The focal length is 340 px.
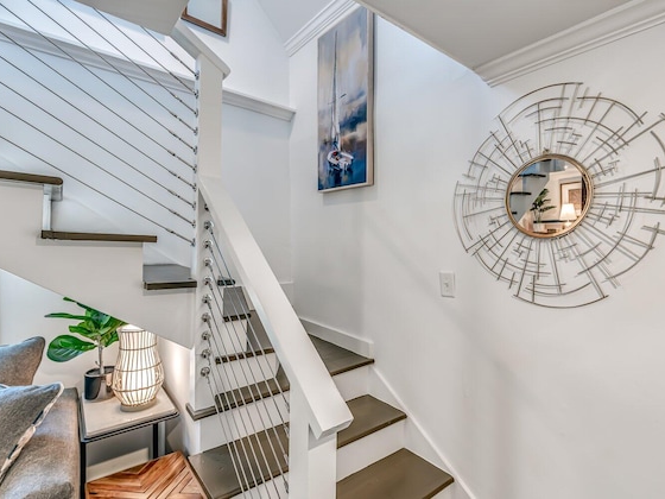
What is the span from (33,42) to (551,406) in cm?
287

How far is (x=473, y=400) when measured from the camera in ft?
4.89

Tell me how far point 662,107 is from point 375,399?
173 centimetres

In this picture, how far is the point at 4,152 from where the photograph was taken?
68.9 inches

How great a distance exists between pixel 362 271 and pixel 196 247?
37.8 inches

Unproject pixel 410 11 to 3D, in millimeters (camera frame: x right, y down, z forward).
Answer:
(240, -729, 1038)

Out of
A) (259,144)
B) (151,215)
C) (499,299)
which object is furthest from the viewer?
(259,144)

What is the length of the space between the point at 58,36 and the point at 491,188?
2.33m

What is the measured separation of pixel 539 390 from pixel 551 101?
1088 millimetres

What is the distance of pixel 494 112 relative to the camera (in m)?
1.40

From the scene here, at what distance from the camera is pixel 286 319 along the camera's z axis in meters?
0.99

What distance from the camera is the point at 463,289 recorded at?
1518mm

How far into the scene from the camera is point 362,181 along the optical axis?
1966mm

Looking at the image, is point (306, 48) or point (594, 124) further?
point (306, 48)

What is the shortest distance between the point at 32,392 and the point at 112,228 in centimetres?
96

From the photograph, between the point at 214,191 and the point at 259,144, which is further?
the point at 259,144

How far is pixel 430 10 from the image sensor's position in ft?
3.36

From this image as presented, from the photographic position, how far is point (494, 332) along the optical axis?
1.41 m

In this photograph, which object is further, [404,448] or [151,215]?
[151,215]

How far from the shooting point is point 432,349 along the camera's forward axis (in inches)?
64.9

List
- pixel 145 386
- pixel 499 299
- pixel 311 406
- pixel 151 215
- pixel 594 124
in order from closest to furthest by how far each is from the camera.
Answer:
1. pixel 311 406
2. pixel 594 124
3. pixel 499 299
4. pixel 145 386
5. pixel 151 215

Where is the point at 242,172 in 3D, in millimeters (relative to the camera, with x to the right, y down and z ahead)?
(-623, -538, 2434)

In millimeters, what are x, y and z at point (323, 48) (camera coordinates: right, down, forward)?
(-54, -1332, 2271)
